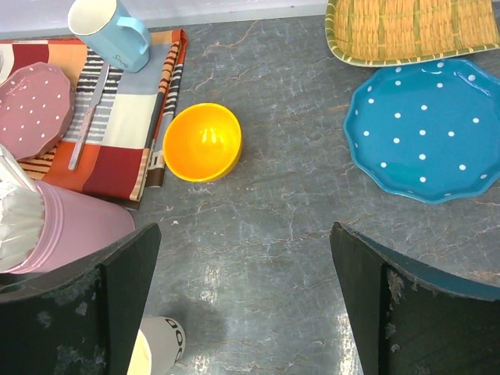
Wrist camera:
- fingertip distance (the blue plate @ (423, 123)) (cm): 34.7
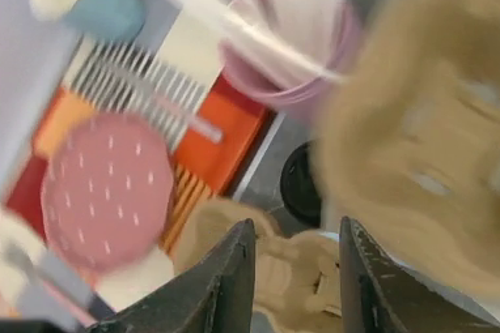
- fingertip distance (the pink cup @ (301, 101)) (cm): 25.5
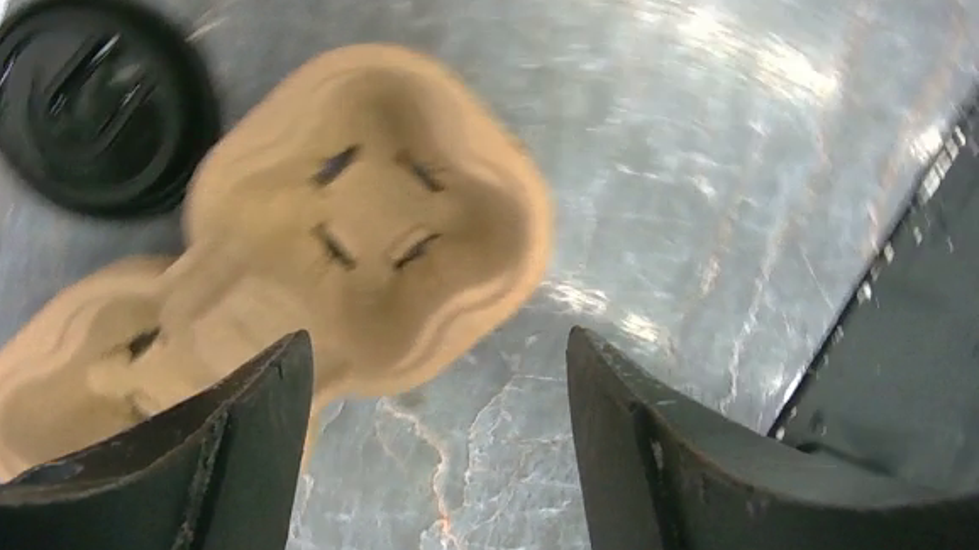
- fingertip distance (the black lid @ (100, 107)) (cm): 17.6
